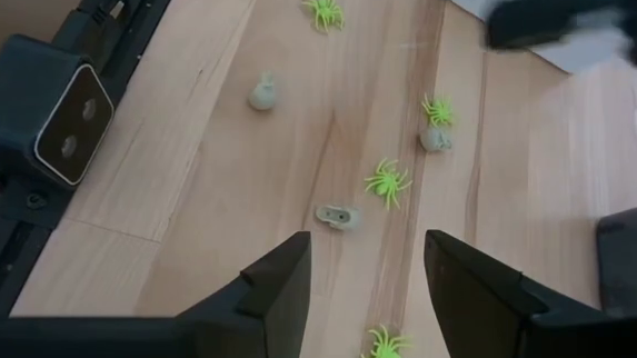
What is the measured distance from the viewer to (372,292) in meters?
0.21

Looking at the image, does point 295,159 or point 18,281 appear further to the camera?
point 295,159

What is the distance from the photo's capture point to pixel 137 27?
8.11 inches

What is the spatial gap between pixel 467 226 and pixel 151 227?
196 mm

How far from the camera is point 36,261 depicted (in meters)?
0.16

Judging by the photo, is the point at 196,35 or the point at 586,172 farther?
the point at 586,172

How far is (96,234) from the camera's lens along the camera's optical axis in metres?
0.17

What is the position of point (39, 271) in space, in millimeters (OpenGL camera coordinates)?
(-123, -41, -161)

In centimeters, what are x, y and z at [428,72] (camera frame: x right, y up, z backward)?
(8.4, 8.1, -27.1)

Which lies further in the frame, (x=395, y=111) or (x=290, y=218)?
(x=395, y=111)

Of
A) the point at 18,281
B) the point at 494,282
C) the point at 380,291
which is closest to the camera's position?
the point at 494,282

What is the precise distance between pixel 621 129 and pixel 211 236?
388 mm

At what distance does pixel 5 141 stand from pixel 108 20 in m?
0.08

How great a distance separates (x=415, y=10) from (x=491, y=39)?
15.3 centimetres

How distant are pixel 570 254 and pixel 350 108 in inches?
8.09

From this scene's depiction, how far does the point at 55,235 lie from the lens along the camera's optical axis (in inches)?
6.55

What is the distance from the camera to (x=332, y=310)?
7.78 inches

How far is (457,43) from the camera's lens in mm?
290

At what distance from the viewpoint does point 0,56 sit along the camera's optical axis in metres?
0.13

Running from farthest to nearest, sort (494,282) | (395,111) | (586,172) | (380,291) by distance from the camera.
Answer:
1. (586,172)
2. (395,111)
3. (380,291)
4. (494,282)

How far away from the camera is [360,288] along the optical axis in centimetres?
20.6

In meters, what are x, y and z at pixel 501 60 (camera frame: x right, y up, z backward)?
(0.158, 0.102, -0.303)

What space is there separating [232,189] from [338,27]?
0.458 ft
